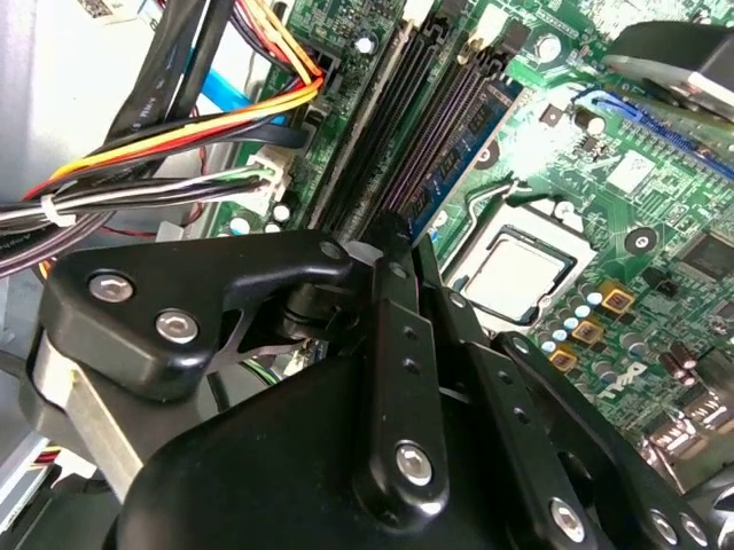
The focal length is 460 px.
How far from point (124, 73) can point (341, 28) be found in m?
0.090

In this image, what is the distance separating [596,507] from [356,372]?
0.179 feet

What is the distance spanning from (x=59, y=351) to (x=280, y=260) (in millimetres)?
46

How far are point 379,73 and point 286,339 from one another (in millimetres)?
86

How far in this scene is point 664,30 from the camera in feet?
0.331

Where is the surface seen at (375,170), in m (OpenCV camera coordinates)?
(0.004, -0.037, 0.167)

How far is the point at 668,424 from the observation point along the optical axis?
22.6 centimetres

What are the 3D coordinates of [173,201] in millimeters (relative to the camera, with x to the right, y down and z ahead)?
(-55, -20, 130)

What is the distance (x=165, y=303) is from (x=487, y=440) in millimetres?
62

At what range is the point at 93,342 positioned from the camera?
0.227 feet

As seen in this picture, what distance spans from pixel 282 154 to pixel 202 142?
0.043 m

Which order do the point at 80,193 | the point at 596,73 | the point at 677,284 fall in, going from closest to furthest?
the point at 80,193 < the point at 596,73 < the point at 677,284

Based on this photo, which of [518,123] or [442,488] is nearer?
[442,488]

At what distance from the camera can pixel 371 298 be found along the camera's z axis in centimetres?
11.3

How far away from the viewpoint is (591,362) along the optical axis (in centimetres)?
21.2

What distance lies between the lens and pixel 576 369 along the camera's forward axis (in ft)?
0.706

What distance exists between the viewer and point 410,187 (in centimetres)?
16.6

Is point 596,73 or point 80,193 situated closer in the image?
point 80,193

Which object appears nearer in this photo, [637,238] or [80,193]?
[80,193]

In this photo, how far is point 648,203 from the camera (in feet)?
0.562

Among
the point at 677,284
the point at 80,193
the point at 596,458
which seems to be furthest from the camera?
the point at 677,284

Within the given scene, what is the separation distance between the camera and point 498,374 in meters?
0.096

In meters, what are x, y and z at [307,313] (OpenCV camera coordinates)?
(-0.014, 0.011, 0.114)
